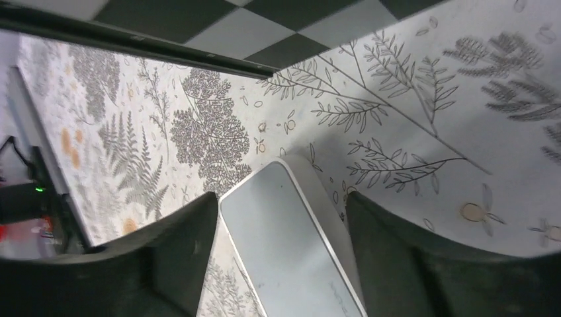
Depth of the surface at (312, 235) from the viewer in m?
0.150 metres
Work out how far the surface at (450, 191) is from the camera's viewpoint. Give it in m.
0.130 metres
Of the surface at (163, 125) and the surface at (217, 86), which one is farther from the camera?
the surface at (163, 125)
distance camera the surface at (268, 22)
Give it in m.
0.115 metres
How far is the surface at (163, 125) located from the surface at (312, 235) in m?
0.184 metres
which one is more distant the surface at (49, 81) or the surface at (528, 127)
the surface at (49, 81)
